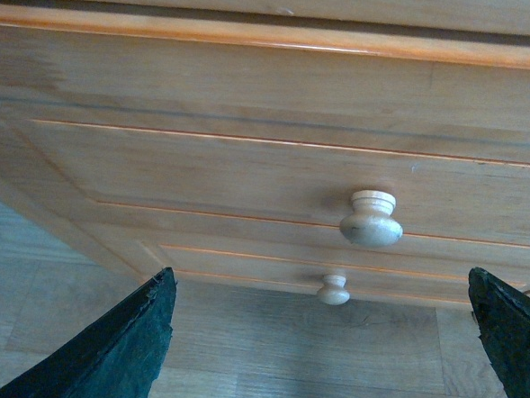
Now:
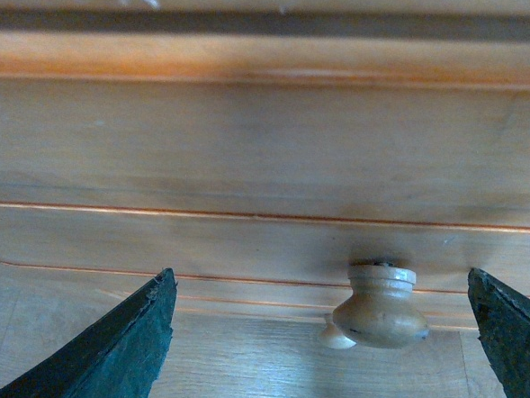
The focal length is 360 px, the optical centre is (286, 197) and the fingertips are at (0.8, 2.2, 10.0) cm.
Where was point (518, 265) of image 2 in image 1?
[460, 195]
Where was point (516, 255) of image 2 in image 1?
[457, 183]
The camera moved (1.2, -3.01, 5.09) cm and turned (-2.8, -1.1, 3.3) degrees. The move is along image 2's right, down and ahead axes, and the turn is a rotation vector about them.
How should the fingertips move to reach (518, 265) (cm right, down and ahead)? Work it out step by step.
In image 1: (460, 195)
Lens distortion: small
Corrected for the turn = (460, 195) rotated by (2.8, 1.1, -3.3) degrees = (468, 167)
Disparity in y = 167 − 265 = -98 px
Pixels from centre = 167 − 197 = -30 px
Depth = (focal length × move down − pixels from centre × move ahead) ÷ disparity = (360 × (-3.01) − (-30) × 5.09) ÷ (-98) = (-1083.6 − (-152.7)) ÷ (-98) = -930.9 ÷ (-98) = 9.5 cm
Right of the camera = (x − centre x) × depth ÷ focal length = (518 − 286) × 9.5 ÷ 360 = 6.1 cm
Down from the camera = (y − centre y) × depth ÷ focal length = (265 − 197) × 9.5 ÷ 360 = 1.8 cm
From the fingertips = (right, down, depth) − fingertips = (6.1, 1.8, 9.5) − (0.8, 2.2, 10.0) = (5.3, -0.4, -0.5) cm
Between the fingers? no
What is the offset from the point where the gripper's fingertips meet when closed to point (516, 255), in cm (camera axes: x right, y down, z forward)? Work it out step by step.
In image 1: (457, 183)
Lens distortion: small
Corrected for the turn = (457, 183) rotated by (2.8, 1.1, -3.3) degrees = (465, 155)
Disparity in y = 155 − 255 = -100 px
Pixels from centre = 155 − 197 = -42 px
Depth = (focal length × move down − pixels from centre × move ahead) ÷ disparity = (360 × (-3.01) − (-42) × 5.09) ÷ (-100) = (-1083.6 − (-213.78)) ÷ (-100) = -869.82 ÷ (-100) = 8.7 cm
Right of the camera = (x − centre x) × depth ÷ focal length = (516 − 286) × 8.7 ÷ 360 = 5.6 cm
Down from the camera = (y − centre y) × depth ÷ focal length = (255 − 197) × 8.7 ÷ 360 = 1.4 cm
From the fingertips = (right, down, depth) − fingertips = (5.6, 1.4, 8.7) − (0.8, 2.2, 10.0) = (4.8, -0.8, -1.3) cm
Between the fingers? maybe
